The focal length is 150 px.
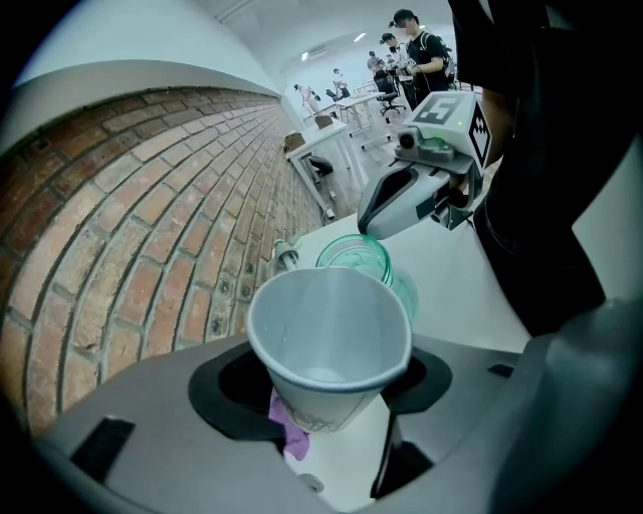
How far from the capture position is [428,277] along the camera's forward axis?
0.285 meters

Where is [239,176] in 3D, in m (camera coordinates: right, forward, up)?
(-0.327, 0.524, 0.320)

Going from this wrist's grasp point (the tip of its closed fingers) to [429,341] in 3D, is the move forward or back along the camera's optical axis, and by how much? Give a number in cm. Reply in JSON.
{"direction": "back", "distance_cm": 4.2}

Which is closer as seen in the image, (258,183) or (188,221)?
(188,221)

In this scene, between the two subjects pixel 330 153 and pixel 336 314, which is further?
pixel 330 153

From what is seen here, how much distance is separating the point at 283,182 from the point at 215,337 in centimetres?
97.4

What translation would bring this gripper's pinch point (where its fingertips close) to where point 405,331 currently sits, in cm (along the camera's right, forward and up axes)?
(4.0, -3.5, 1.0)

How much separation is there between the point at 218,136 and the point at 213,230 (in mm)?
459

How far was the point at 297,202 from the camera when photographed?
1073 millimetres

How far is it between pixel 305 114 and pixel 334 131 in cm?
320.5

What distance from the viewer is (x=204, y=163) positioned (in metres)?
0.364

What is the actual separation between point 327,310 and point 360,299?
2.6cm

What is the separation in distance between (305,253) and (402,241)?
28.1cm

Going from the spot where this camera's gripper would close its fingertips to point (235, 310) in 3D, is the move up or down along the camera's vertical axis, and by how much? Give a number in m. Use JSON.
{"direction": "down", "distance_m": 0.081}

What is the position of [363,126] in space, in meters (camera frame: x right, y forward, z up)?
(0.983, 2.855, 3.033)

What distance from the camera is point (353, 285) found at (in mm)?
108

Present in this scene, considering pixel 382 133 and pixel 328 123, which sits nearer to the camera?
pixel 328 123

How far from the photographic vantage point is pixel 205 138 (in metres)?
0.382

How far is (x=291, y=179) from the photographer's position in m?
1.138

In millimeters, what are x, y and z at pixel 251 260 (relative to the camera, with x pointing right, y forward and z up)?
(-217, 448, -15)

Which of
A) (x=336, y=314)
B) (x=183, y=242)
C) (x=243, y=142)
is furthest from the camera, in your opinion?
(x=243, y=142)

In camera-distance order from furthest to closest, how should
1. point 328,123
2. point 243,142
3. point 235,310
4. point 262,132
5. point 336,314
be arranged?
point 328,123 → point 262,132 → point 243,142 → point 235,310 → point 336,314

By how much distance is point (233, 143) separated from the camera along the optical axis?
539 millimetres

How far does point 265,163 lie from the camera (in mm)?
791

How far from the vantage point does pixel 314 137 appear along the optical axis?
47.03 inches

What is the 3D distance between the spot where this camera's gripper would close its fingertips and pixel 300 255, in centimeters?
37.9

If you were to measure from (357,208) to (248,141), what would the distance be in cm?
118.4
